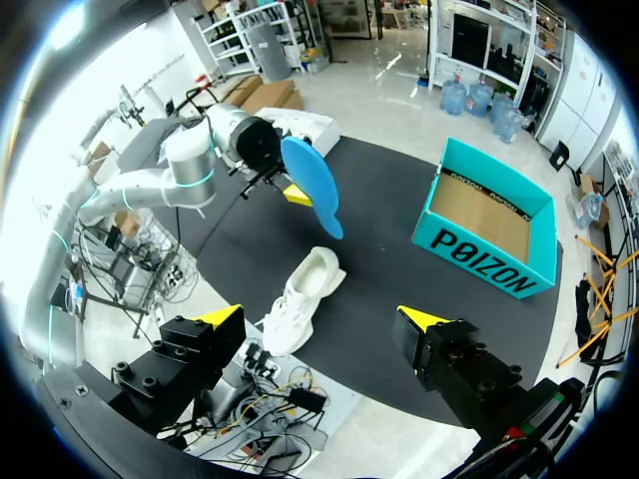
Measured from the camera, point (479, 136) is 1.6 m away.
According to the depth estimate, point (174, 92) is 2.9 m from the camera.
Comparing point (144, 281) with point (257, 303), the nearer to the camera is point (257, 303).
